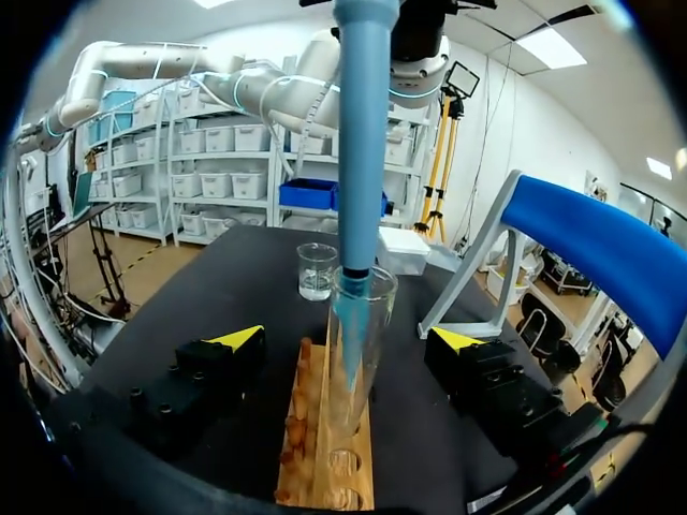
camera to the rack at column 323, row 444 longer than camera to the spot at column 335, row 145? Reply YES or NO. NO
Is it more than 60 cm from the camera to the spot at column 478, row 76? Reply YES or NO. YES
